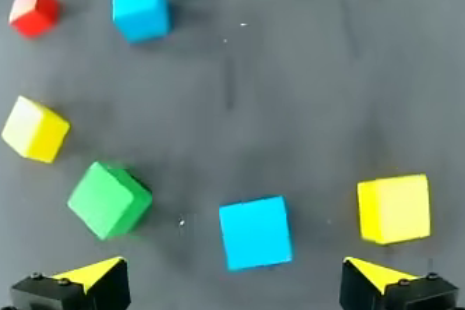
**Question:** In Hebrew reading order, which of the yellow cube at (393, 208) or the red cube at (34, 10) would be read first?
**Answer:** The yellow cube

**Question:** If the green cube at (112, 197) rolls and bumps the blue cube at (257, 232), does the blue cube at (257, 232) get pushed right or left as the camera sees it?
**Answer:** Right

**Question:** To look directly at the red cube at (34, 10), should a person sharing the camera's viewpoint turn left or right?
**Answer:** Left

**Question:** If I want a cropped picture showing the blue cube at (257, 232) without the green cube at (112, 197), should I cut from the right or left side?
**Answer:** Left

